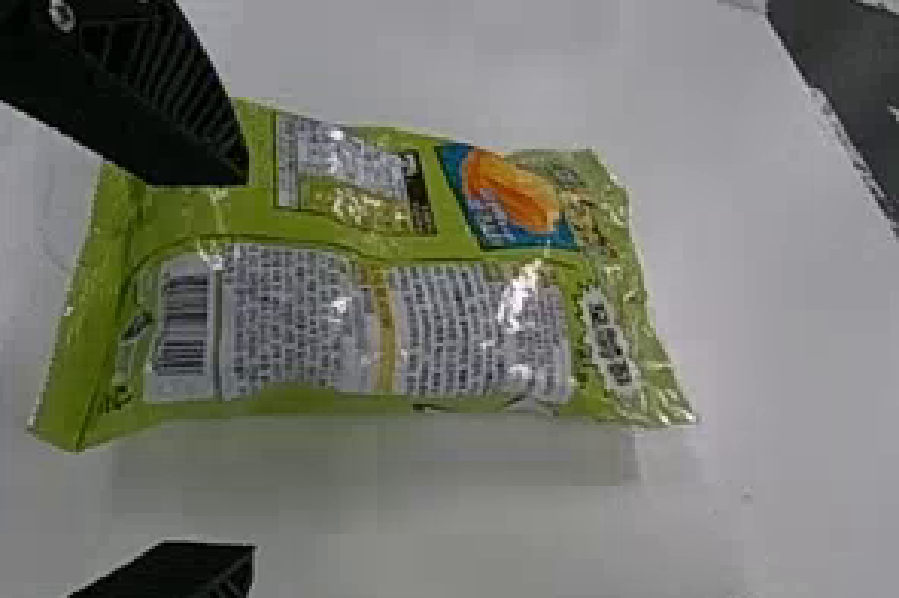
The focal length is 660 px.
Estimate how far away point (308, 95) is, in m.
0.358
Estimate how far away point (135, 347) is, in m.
0.215
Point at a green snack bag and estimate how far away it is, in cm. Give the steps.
Pixel: (408, 280)
Edges: (74, 279), (632, 256)
Size in the image = √((632 − 74)² + (279 − 256)²) = 558 px
Real size ≈ 23.0 cm
Distance = focal length × real size / size in the image = 660 × 23.0 / 558 = 27.2 cm
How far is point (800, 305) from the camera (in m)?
0.395
